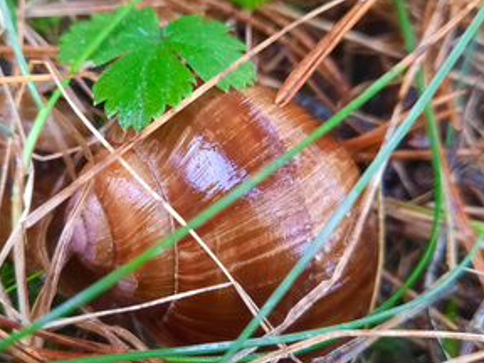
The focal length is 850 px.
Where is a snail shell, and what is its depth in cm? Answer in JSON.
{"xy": [229, 234], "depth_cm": 10.7}
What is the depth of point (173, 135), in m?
0.111
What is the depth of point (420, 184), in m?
0.129
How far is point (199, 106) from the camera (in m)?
0.112
